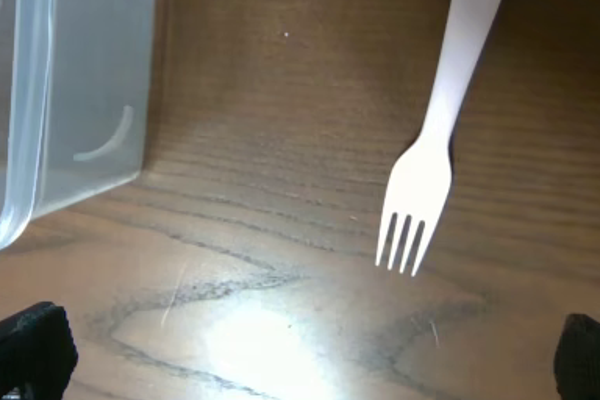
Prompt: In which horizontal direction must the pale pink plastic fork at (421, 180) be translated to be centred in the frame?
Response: Left.

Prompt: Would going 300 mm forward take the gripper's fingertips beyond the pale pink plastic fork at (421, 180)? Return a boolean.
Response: True

